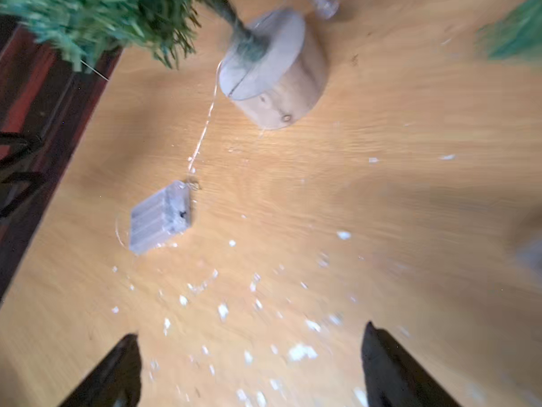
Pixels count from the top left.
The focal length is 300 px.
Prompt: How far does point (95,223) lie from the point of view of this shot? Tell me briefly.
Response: The range from the camera to point (95,223) is 41.5 centimetres.

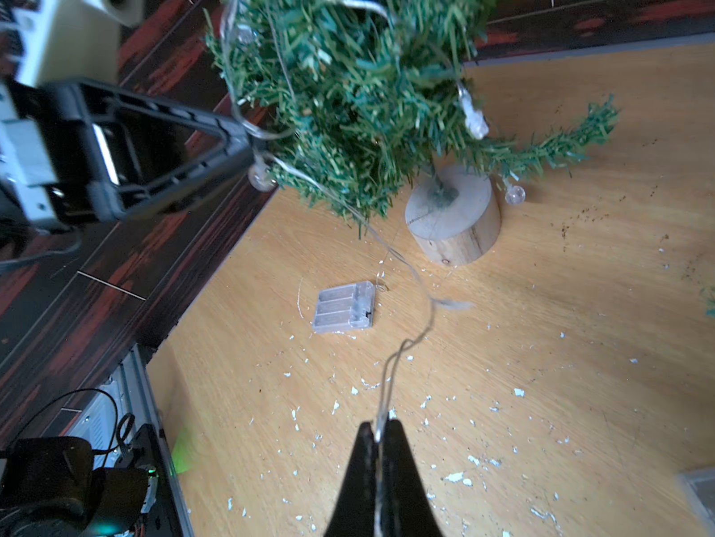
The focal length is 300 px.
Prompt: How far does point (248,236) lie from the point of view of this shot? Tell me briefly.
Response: The range from the camera to point (248,236) is 61.2 centimetres.

